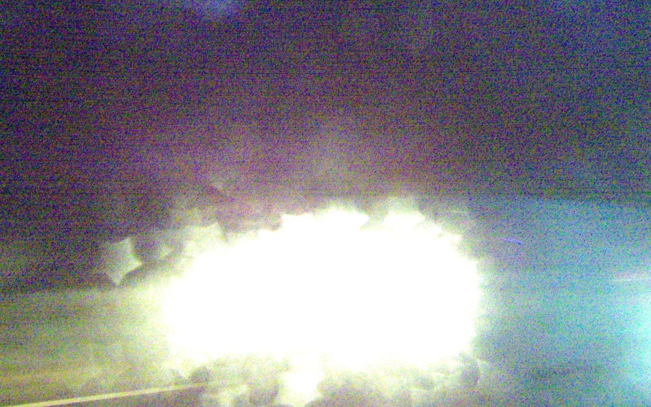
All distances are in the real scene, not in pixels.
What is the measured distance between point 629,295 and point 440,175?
12441 millimetres

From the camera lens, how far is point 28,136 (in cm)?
1158

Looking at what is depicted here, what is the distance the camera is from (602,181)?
19855mm

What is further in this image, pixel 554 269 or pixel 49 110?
pixel 49 110

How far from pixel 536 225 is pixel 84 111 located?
1137cm

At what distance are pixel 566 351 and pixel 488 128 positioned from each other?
17.6 m

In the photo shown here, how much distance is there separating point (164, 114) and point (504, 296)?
1189cm

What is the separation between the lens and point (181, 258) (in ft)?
33.3

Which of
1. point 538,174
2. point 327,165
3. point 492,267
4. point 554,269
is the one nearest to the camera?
point 492,267

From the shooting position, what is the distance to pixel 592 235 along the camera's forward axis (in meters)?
5.57

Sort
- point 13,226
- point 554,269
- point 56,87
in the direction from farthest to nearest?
1. point 56,87
2. point 13,226
3. point 554,269

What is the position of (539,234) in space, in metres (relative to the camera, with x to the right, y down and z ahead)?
(1.90, 0.27, 5.06)

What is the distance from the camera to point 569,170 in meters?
18.9

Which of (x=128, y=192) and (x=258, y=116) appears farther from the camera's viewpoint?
(x=258, y=116)

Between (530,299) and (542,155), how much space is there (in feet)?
42.6

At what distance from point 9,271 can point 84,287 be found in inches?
47.0

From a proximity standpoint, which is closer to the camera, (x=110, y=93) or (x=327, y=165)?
(x=110, y=93)

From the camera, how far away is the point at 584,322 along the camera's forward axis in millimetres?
5347

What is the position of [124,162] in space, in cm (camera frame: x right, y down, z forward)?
(-446, -87, 1194)

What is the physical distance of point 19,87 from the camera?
11.3 metres

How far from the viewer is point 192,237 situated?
35.5 ft

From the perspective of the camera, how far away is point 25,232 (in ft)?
30.9

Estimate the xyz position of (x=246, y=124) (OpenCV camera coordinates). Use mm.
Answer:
(-2299, -2178, 15787)
